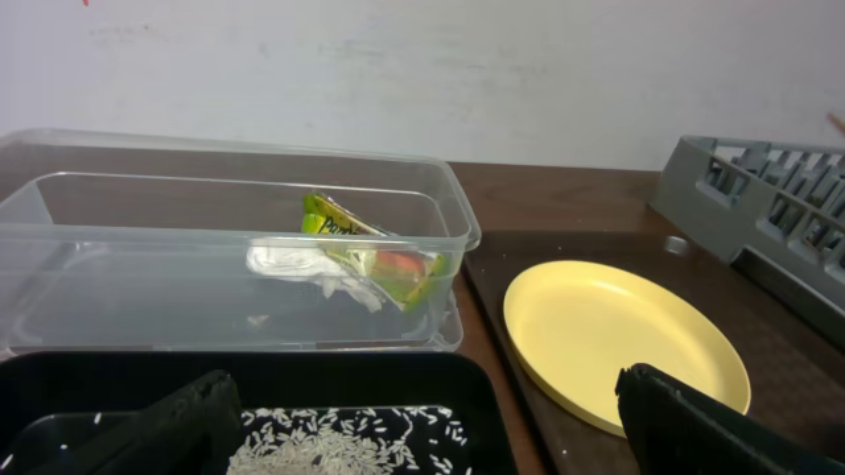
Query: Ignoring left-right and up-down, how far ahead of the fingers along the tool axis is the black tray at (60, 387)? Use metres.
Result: Around 0.102 m forward.
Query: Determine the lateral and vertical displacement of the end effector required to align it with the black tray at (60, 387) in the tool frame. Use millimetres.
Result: The gripper should go 200 mm left and 104 mm down.
